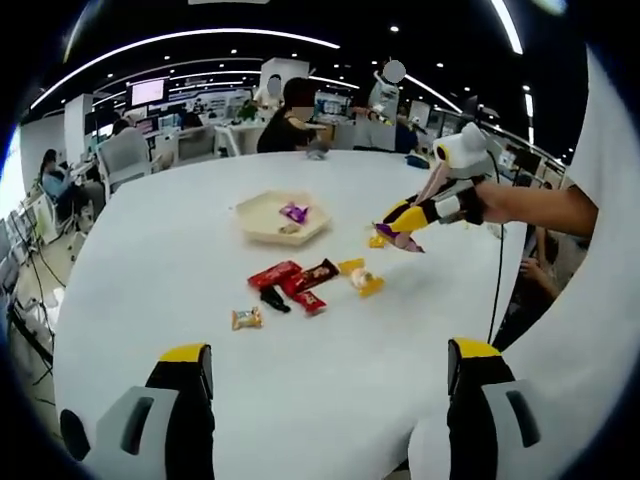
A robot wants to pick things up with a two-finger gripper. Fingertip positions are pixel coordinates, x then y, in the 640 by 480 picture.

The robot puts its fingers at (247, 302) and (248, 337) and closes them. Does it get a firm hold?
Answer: Yes

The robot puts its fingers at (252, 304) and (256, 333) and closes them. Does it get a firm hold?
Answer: Yes

